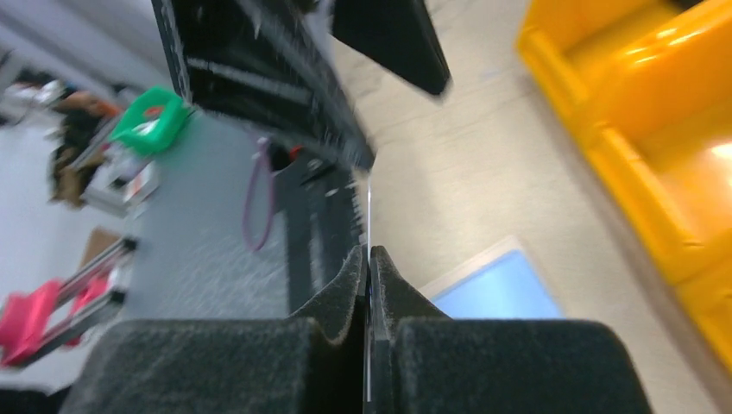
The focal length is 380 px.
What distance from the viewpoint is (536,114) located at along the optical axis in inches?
13.18

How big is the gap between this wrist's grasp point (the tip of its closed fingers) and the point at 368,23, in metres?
0.124

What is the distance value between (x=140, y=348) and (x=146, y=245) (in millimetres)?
774

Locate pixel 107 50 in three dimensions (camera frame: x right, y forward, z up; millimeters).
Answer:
(-547, 762, 336)

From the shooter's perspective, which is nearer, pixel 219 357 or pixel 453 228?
pixel 219 357

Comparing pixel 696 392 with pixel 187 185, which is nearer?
pixel 696 392

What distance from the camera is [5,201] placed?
2.050m

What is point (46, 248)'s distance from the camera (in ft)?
6.933

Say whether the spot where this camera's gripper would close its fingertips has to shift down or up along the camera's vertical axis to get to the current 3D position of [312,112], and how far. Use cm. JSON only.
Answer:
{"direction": "up", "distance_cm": 5.6}

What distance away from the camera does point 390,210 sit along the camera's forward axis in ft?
1.286

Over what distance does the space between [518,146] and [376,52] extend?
184 mm

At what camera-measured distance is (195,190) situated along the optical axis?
0.665m

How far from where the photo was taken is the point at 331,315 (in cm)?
7.9

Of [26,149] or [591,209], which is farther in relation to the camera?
[26,149]

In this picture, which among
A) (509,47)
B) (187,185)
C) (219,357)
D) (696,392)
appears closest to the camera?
(219,357)

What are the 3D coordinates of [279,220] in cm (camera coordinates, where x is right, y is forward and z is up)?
(-12.1, 48.6, -0.9)

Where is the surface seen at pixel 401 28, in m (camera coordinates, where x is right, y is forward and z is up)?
(0.014, 0.188, 0.093)

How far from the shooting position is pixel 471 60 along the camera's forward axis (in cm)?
40.6

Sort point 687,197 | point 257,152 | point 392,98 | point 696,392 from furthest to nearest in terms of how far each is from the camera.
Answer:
1. point 257,152
2. point 392,98
3. point 687,197
4. point 696,392

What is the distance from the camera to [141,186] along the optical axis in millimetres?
762

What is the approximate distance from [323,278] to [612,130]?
0.289m

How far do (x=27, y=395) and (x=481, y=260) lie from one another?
1031 millimetres

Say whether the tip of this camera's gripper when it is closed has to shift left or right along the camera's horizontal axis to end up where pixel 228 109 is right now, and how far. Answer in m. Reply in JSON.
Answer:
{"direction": "left", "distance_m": 0.059}

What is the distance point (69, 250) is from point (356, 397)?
2.803 meters

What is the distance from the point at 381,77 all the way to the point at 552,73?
24.4cm

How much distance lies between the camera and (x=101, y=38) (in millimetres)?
722

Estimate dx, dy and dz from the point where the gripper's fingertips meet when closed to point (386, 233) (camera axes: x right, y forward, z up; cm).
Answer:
(1.5, 23.4, -0.5)
